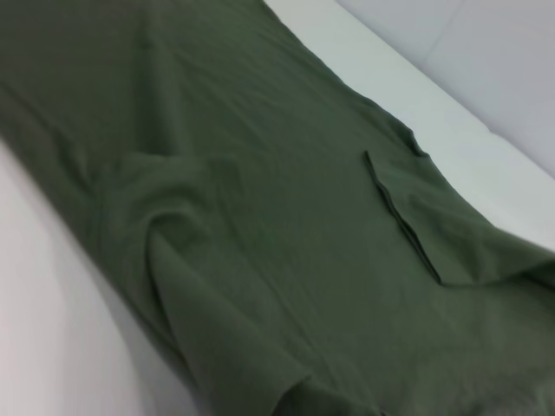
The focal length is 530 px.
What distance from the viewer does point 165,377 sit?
0.238m

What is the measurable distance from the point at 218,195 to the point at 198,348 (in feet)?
0.472

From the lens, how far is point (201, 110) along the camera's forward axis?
1.489 feet

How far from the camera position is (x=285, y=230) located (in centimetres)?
36.9

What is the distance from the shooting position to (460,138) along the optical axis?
2.558 ft

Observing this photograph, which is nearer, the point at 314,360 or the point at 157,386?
the point at 157,386

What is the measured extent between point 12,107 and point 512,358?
377mm

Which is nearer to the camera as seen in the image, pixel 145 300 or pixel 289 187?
pixel 145 300

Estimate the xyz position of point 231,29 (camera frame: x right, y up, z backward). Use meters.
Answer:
(-0.050, 0.226, -0.659)

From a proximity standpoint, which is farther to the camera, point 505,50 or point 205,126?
point 505,50

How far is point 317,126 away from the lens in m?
0.545

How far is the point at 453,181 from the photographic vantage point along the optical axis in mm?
619

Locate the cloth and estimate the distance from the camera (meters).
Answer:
(260,217), 0.368 meters

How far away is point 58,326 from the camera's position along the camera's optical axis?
232 millimetres

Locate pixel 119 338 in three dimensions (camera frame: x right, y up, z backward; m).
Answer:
(-0.069, -0.058, -0.242)

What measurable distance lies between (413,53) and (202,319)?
2.981 ft

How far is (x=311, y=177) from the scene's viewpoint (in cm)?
45.2

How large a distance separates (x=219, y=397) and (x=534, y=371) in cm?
26.0
